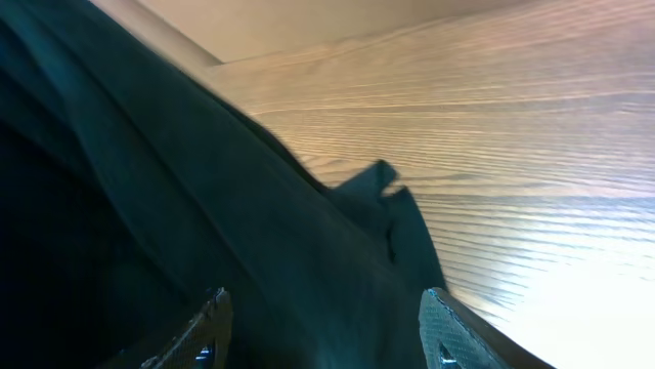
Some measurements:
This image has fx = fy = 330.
(1) Kindly provide the distance between the surface at (x=456, y=172) and the surface at (x=488, y=279).
Options: 190 mm | 122 mm
Solution: 122 mm
(2) What's the depth to the surface at (x=540, y=27)?
Options: 192 mm | 93 mm | 397 mm
Solution: 397 mm
(3) How far off is the surface at (x=603, y=313) from whoever took this picture?
Options: 1819 mm | 939 mm | 251 mm | 485 mm
Solution: 251 mm
(4) Which object, the surface at (x=616, y=277) or the surface at (x=456, y=172), has more distance to the camera?
Options: the surface at (x=456, y=172) | the surface at (x=616, y=277)
Solution: the surface at (x=456, y=172)
(5) Am I right that the surface at (x=375, y=19) is closer to the camera than the surface at (x=488, y=279), or not?
Options: Yes | No
Solution: No
(6) Please compute the straight-line distance between the surface at (x=603, y=313) and the surface at (x=375, y=19).
Options: 501 mm | 831 mm | 302 mm | 1379 mm
Solution: 501 mm
(7) I'd like the distance from the camera to the surface at (x=527, y=164).
Options: 333 mm | 220 mm
Solution: 333 mm
